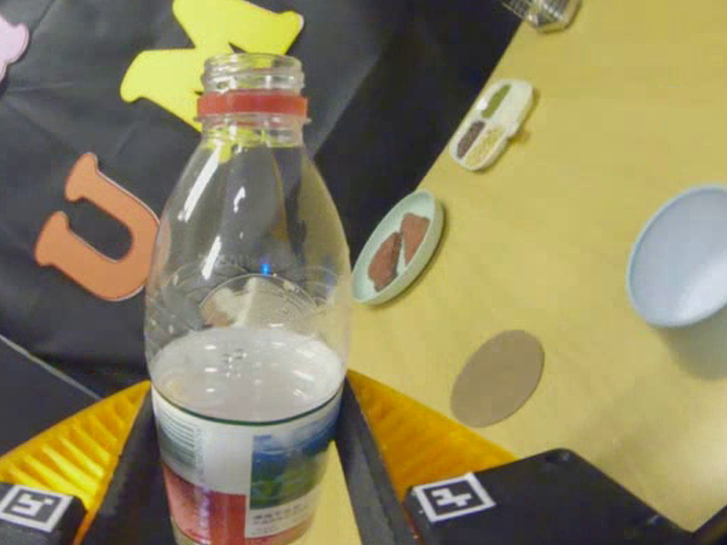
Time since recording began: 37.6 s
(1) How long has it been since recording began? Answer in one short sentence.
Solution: It has been 37.6 seconds since recording began.
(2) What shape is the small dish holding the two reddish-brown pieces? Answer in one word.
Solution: Oval
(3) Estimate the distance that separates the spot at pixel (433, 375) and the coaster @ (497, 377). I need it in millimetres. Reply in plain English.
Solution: The distance of the spot at pixel (433, 375) from the coaster @ (497, 377) is about 89mm.
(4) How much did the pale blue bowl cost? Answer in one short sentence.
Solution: I can't tell the bowl's price from the photo.
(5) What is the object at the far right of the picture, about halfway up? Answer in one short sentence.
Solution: It is a pale blue bowl.
